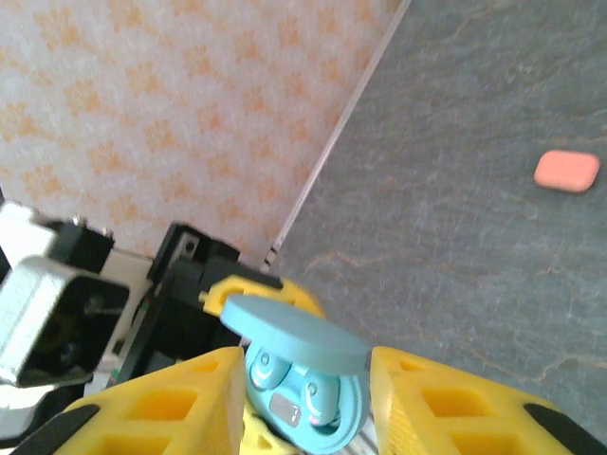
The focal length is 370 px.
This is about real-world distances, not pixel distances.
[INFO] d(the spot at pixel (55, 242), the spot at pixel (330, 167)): 620 mm.
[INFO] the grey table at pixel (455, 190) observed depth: 531 mm.
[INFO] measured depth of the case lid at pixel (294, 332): 122 mm.
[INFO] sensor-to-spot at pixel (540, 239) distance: 436 mm.
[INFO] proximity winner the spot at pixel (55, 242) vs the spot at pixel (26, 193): The spot at pixel (55, 242).
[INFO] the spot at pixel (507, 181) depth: 483 mm.
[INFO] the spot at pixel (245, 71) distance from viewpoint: 680 mm.
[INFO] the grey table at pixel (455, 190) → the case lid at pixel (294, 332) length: 471 mm.
